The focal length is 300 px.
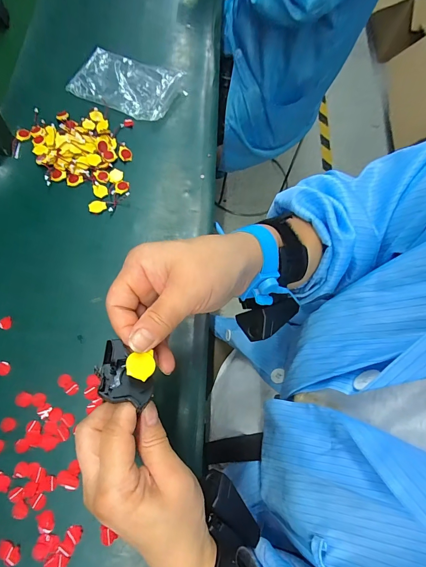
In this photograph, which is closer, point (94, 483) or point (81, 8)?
point (94, 483)

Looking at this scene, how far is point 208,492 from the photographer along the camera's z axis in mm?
229

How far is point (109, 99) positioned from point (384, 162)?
0.45m

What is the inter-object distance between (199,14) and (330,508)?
86.4 centimetres

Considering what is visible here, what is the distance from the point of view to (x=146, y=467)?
0.19 m

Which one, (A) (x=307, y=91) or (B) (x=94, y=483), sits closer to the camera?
(B) (x=94, y=483)

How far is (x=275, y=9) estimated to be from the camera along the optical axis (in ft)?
2.43

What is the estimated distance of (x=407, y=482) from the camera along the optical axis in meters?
0.16

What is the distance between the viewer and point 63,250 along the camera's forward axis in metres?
0.41

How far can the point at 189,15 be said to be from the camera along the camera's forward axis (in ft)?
2.33

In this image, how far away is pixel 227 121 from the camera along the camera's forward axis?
993mm

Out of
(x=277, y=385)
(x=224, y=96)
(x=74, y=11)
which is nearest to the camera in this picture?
(x=277, y=385)

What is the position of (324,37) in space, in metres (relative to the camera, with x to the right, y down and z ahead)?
(0.235, -0.534, 0.831)

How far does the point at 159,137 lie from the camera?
53.8cm

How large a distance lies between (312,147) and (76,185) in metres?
1.47

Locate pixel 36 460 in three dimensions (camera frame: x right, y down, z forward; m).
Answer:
(-0.197, 0.198, 0.288)

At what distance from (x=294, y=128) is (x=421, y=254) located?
0.97 metres

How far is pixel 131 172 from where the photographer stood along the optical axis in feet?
1.61

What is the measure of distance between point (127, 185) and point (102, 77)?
0.818ft

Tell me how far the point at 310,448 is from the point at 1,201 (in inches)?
19.61

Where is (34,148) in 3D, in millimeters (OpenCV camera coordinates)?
(-286, -204, 489)

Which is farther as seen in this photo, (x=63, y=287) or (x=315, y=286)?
(x=63, y=287)

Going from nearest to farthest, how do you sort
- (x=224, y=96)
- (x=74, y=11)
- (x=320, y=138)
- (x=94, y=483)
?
(x=94, y=483), (x=74, y=11), (x=224, y=96), (x=320, y=138)
